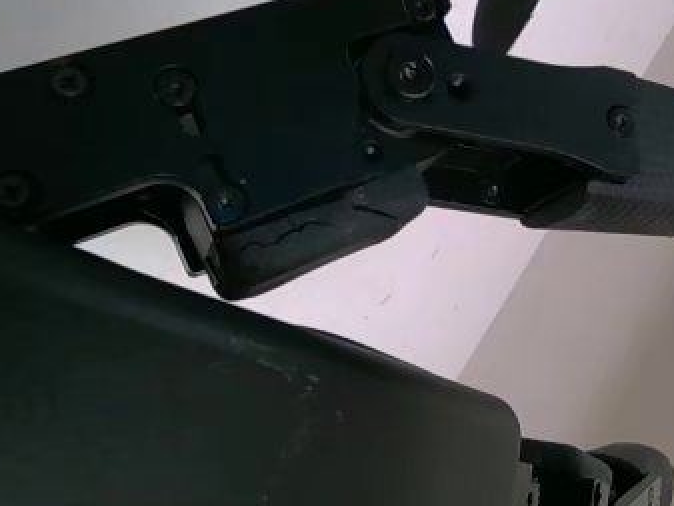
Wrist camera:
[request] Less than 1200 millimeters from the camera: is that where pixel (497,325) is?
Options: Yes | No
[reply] Yes
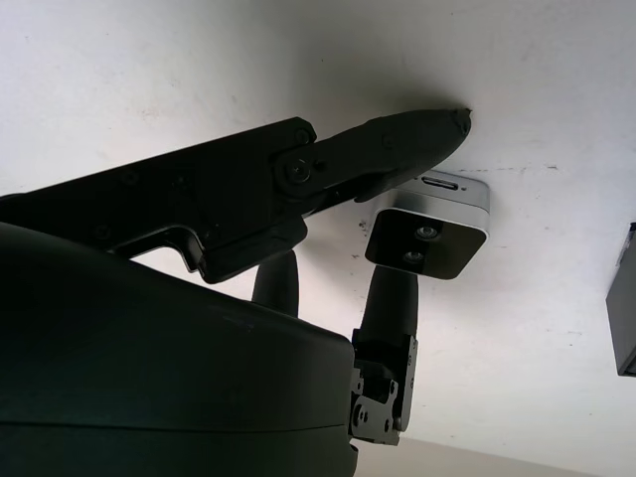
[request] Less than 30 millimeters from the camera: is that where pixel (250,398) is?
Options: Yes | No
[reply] No
